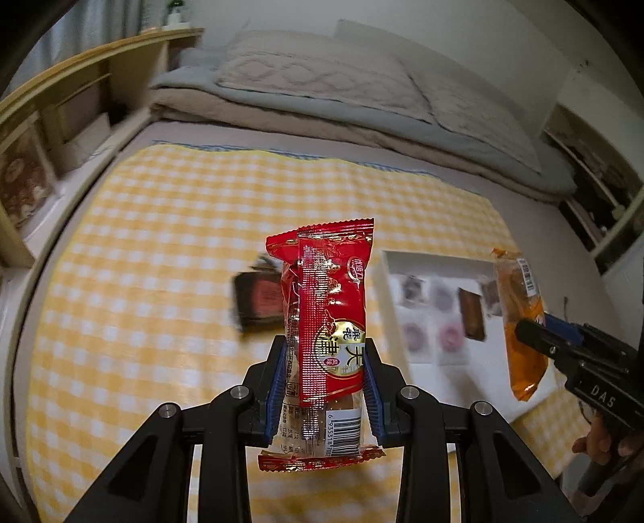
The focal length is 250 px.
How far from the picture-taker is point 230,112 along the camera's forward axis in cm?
54.4

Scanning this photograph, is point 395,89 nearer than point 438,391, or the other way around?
point 438,391

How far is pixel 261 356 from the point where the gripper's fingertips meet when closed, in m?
0.16

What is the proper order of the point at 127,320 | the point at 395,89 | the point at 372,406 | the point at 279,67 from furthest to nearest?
the point at 395,89, the point at 279,67, the point at 127,320, the point at 372,406

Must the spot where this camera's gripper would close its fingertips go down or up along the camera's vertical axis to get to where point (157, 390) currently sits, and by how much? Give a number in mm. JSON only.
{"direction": "down", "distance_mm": 82}

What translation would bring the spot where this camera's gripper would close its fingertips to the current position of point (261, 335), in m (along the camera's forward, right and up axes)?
(0.146, -0.069, -0.027)

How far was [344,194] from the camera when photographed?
0.45 m

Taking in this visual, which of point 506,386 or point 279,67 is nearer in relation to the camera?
point 506,386

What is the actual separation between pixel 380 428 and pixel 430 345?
0.27m

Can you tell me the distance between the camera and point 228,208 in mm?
378

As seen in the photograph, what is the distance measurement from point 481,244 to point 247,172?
50.5cm

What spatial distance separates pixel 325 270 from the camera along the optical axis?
0.10 m

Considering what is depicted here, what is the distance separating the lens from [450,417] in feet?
0.20

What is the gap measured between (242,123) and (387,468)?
2.592ft

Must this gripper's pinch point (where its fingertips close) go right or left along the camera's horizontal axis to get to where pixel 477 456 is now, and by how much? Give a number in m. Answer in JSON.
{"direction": "right", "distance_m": 0.041}

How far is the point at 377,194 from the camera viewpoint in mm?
467

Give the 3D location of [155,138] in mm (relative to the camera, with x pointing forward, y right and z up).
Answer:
(471, -439, 376)

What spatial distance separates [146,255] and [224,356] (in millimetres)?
190

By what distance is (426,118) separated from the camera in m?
0.63

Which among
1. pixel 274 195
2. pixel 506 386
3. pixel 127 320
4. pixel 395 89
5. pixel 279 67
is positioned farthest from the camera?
pixel 395 89

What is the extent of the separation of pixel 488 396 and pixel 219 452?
36.4 centimetres

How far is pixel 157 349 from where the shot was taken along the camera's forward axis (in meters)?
0.23

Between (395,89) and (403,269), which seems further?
(395,89)

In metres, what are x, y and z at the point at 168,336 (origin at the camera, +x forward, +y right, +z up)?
(0.245, -0.177, -0.063)

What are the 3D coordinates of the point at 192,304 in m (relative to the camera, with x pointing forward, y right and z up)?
(0.275, -0.157, -0.028)

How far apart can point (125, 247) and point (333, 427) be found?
0.37 metres

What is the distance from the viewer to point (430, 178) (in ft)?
1.79
